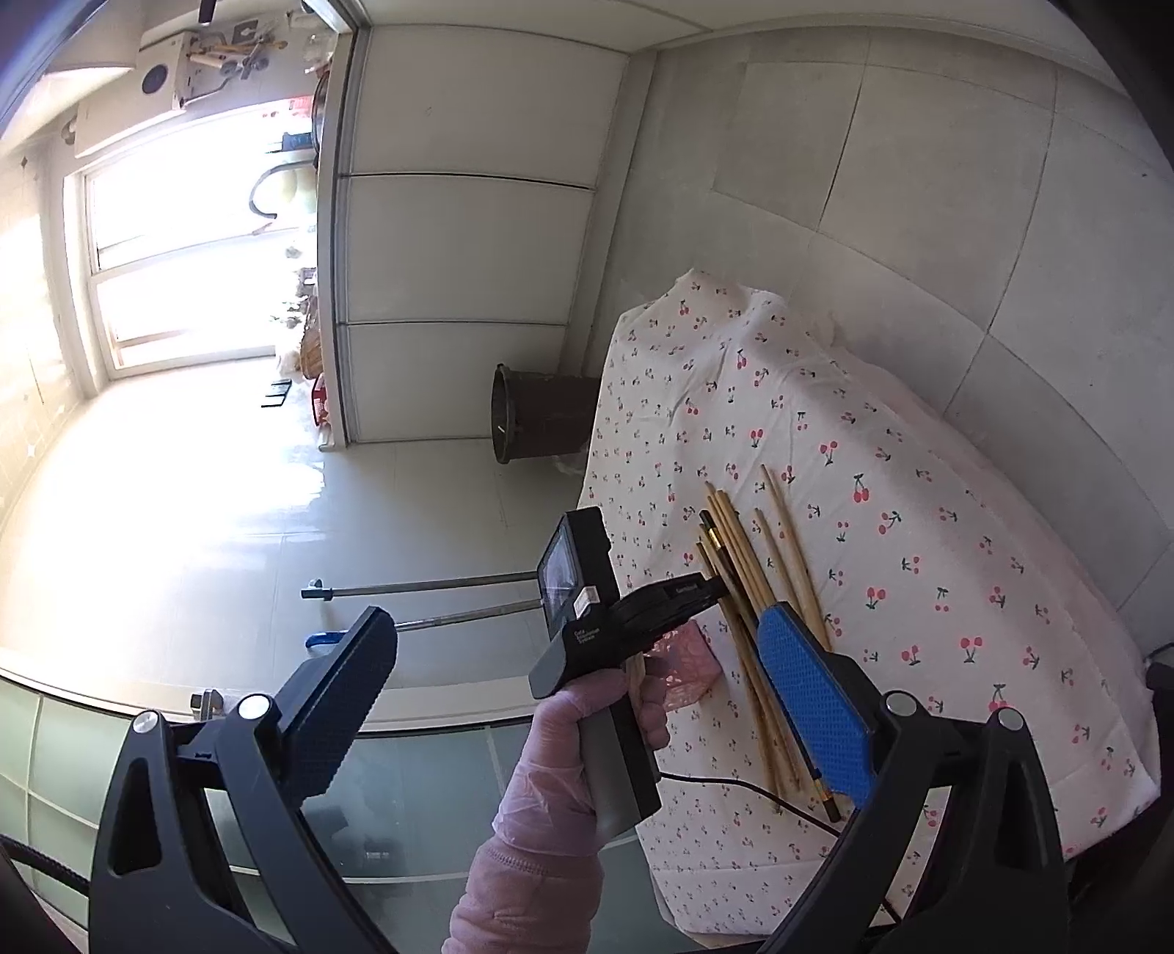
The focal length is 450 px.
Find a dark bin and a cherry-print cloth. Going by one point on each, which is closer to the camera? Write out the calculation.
Dark bin: at (540, 415), depth ≈ 109.7 cm
Cherry-print cloth: at (947, 588), depth ≈ 17.5 cm
Comparison: 17.5 < 109.7
Answer: cherry-print cloth
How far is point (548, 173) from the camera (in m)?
0.913
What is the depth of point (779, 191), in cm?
54.5
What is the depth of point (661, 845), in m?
0.472
